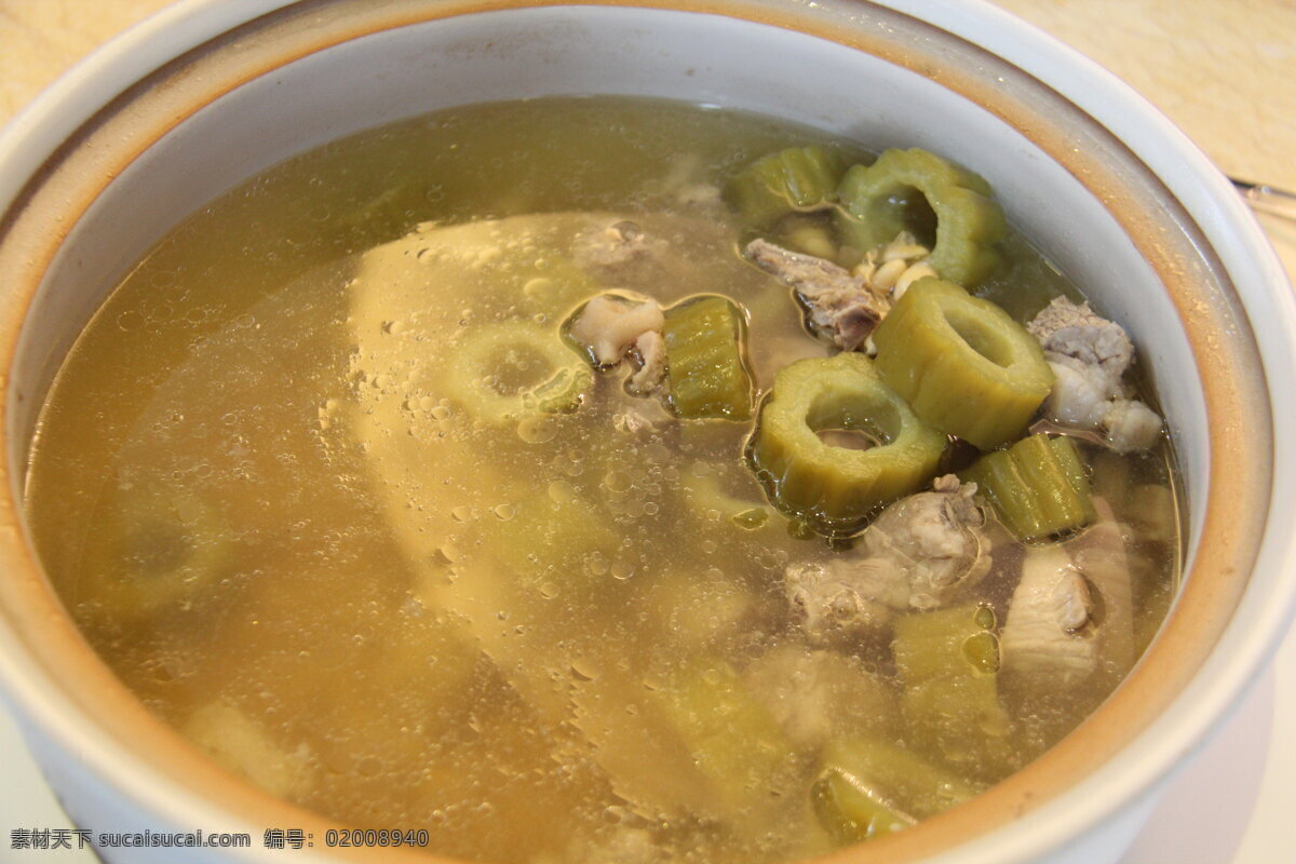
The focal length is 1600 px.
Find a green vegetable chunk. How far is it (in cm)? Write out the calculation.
Location: (828, 467)
Opposite edges: (758, 422), (934, 469)
Size in pixels = √((934 − 758)² + (469 − 422)²) = 182 px
Real size ≈ 3.8 cm
Distance = focal length × real size / size in pixels = 1600 × 3.8 / 182 = 33.4 cm
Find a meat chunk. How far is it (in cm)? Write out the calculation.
Location: (895, 564)
Opposite edges: (802, 621), (984, 514)
Size in pixels = √((984 − 802)² + (621 − 514)²) = 211 px
Real size ≈ 4.2 cm
Distance = focal length × real size / size in pixels = 1600 × 4.2 / 211 = 31.8 cm
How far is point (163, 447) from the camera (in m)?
0.331
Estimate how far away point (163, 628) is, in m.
0.306
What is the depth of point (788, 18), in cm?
39.2
